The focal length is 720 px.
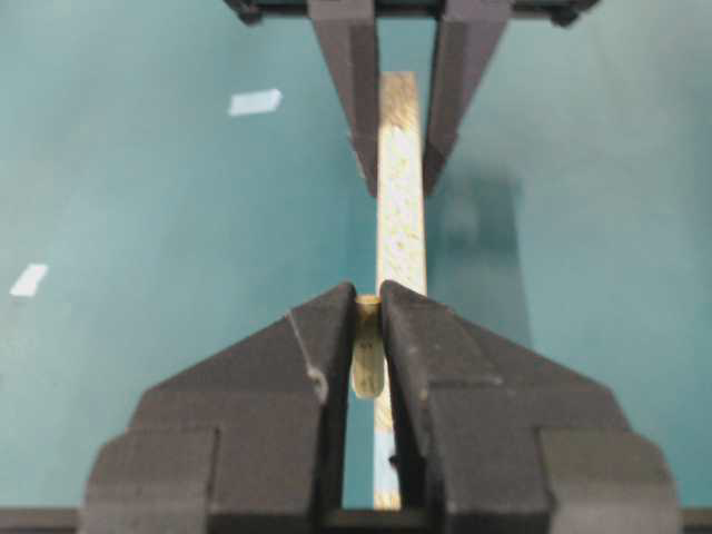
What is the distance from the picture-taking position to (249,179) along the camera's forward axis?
0.37 meters

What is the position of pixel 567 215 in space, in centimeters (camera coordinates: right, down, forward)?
(10.2, -2.9, 34.2)

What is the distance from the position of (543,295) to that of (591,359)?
38 mm

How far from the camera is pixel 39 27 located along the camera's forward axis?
0.48 meters

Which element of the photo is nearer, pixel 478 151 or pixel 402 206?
pixel 402 206

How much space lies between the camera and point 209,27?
45.8 centimetres

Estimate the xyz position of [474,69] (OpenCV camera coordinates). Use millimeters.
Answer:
(50, -84, 292)

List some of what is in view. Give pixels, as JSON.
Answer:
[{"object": "rod", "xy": [368, 368]}]

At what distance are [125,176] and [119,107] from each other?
6.0 cm

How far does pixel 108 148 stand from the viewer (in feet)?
1.31

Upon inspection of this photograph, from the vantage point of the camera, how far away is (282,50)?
0.44m

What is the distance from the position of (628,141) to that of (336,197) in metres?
0.15

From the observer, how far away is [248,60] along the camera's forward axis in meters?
0.43

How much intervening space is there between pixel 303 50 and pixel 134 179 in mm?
132

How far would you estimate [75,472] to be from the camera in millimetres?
278

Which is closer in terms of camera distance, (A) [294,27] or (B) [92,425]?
(B) [92,425]

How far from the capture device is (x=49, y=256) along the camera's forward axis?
353 mm

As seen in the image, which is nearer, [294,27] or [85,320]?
[85,320]
